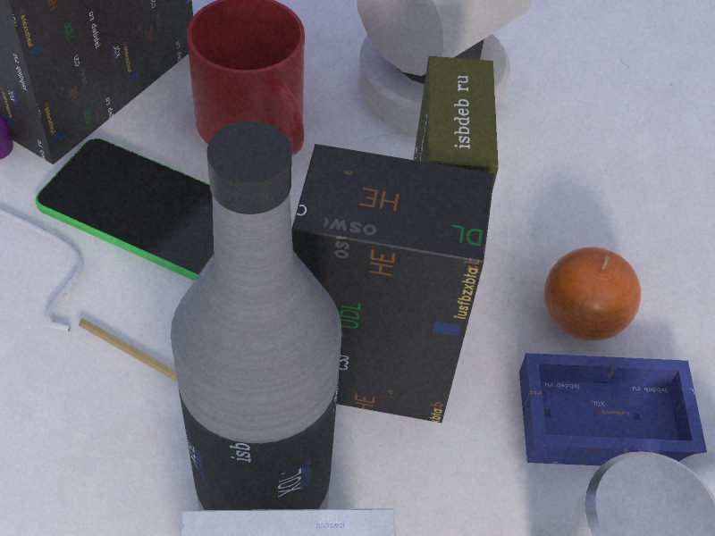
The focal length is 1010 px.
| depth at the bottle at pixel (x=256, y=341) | 41.2 cm |
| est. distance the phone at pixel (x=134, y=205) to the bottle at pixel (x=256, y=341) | 33.6 cm |
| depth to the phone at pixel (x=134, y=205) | 71.8 cm |
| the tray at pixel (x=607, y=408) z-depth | 64.7 cm |
